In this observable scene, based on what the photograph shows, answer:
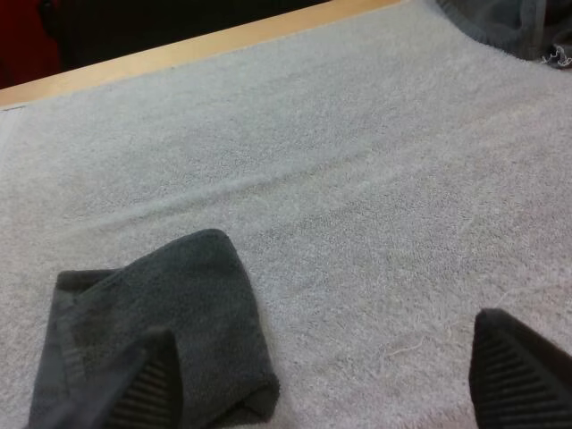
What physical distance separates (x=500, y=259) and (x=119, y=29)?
25.51 inches

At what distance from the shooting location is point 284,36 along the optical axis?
595mm

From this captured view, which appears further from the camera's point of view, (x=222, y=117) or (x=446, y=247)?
(x=222, y=117)

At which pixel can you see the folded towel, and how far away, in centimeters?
(206, 308), 32.6 centimeters

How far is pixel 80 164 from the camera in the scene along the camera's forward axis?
47.0cm

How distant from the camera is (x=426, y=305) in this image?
1.102 ft

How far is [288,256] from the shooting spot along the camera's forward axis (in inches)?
14.67

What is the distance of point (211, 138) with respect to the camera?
47.6cm

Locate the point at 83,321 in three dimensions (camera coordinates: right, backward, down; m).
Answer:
(-0.132, -0.339, 0.060)

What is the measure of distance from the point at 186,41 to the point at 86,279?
13.17 inches

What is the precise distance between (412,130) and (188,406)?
0.954 ft

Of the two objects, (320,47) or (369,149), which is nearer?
(369,149)

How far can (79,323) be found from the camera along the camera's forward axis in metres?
0.339

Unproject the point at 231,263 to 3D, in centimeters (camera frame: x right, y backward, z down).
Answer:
(-4.3, -35.2, 2.5)

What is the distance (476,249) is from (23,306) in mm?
306

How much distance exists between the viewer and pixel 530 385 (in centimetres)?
8.1

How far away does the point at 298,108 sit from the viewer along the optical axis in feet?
1.631
